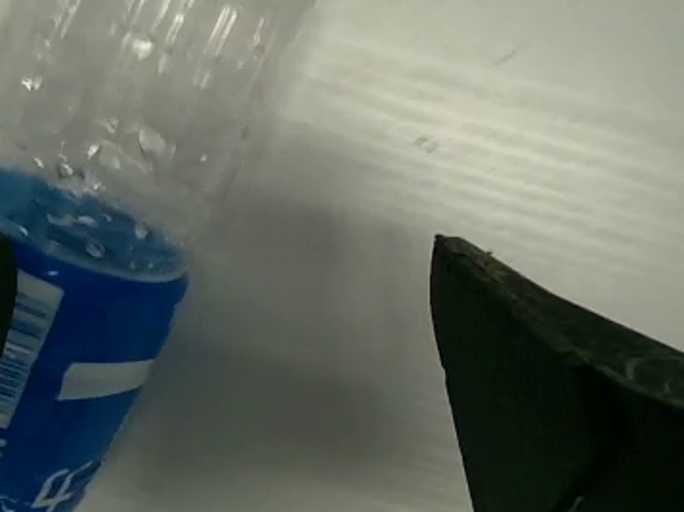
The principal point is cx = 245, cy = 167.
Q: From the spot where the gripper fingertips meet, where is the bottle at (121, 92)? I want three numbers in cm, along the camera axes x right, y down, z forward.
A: [-2.9, -3.7, 5.8]
